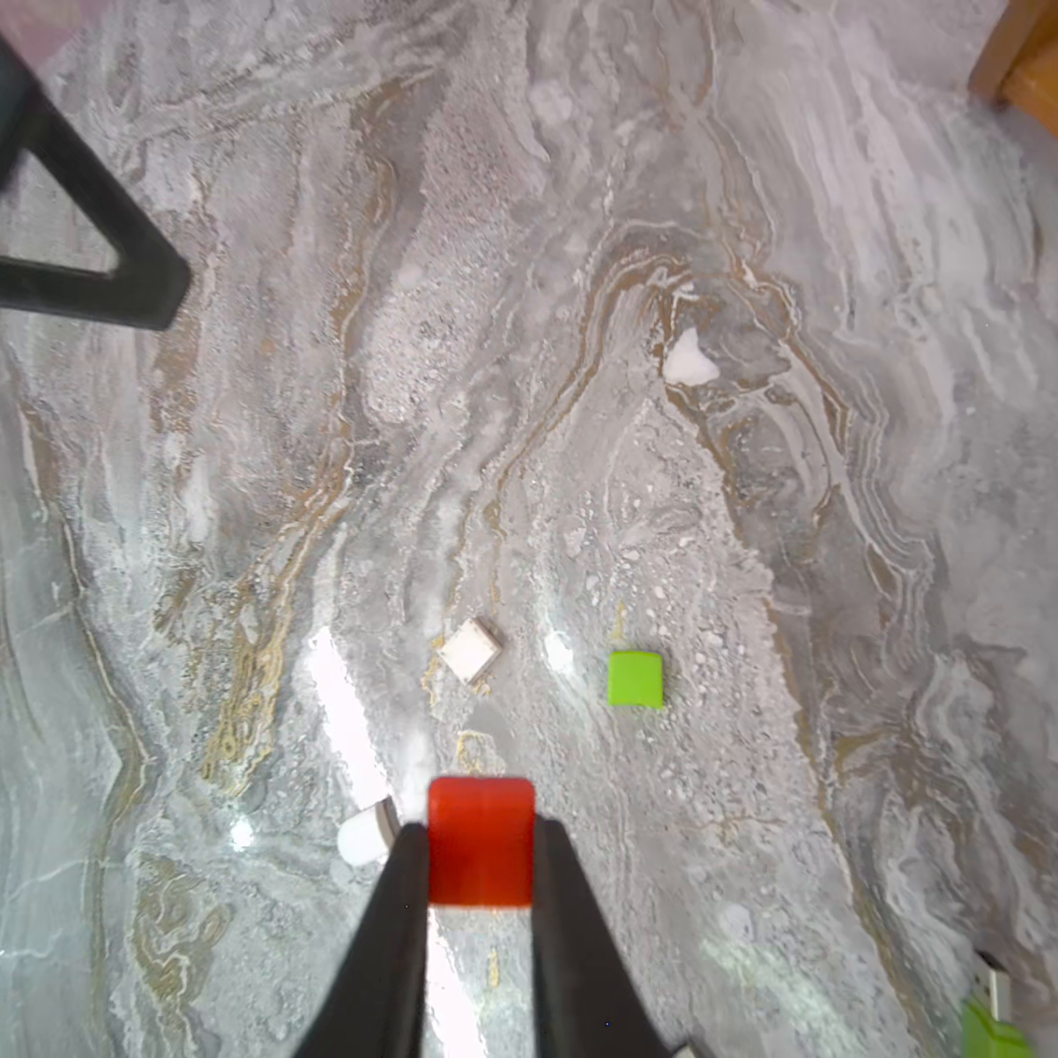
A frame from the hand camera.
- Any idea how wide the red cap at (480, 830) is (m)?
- 0.016 meters.
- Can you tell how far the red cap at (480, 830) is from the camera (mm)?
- 90 millimeters.
